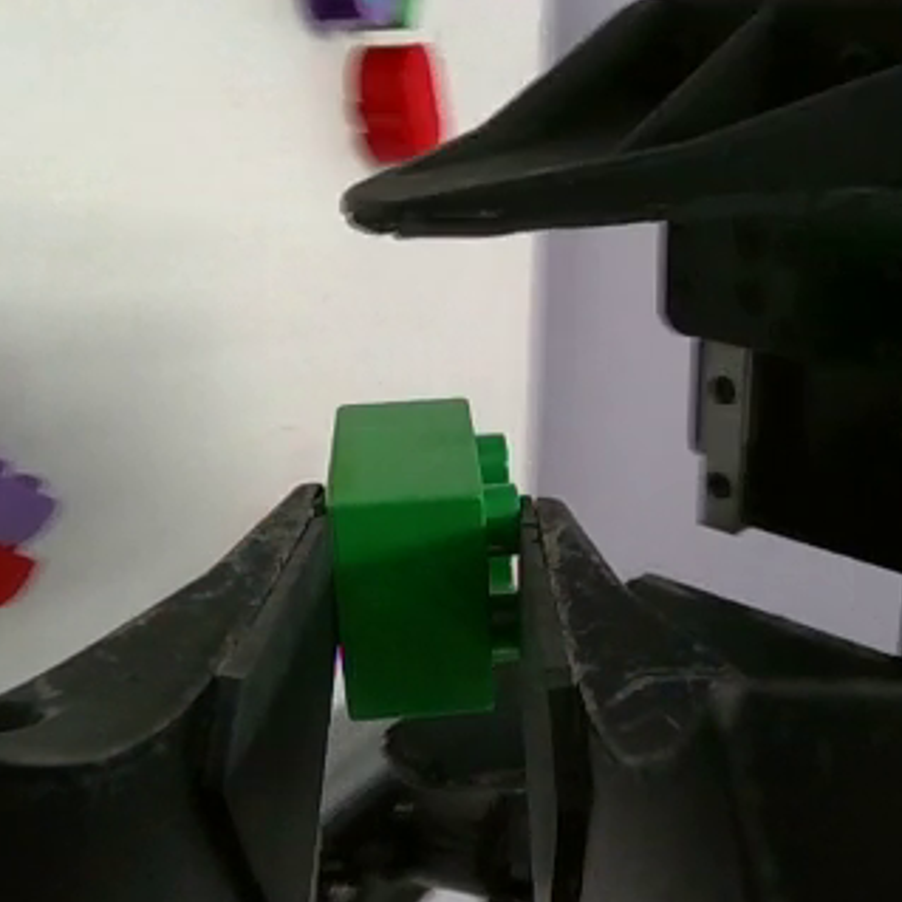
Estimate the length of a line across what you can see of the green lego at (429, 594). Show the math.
Real span ≈ 4.2 cm
Edges: (419, 403), (436, 716)
Apparent span = √((436 − 419)² + (716 − 403)²) = 313 px
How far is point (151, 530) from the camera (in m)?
0.436
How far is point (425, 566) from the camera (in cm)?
13.4
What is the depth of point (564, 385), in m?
0.889
